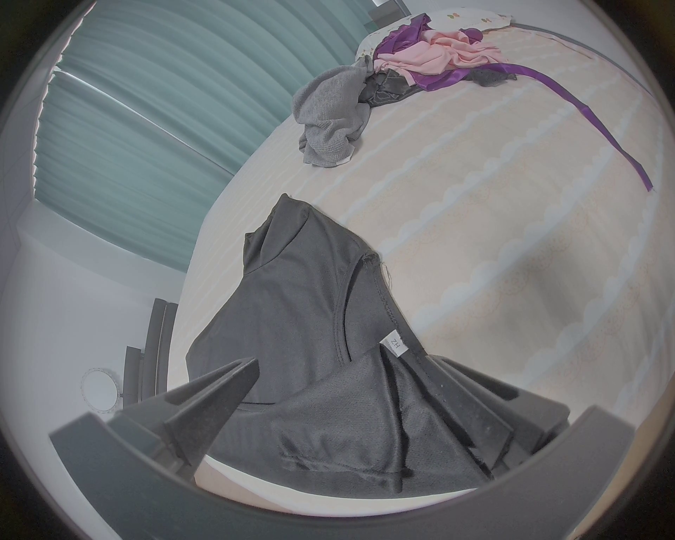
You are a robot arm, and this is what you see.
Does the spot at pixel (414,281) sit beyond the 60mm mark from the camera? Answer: yes
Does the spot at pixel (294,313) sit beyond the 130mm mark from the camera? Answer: yes
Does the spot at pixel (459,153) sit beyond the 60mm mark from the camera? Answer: yes
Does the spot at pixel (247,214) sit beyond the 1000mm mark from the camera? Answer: no
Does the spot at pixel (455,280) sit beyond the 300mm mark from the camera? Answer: no
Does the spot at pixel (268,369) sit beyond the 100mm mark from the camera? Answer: yes
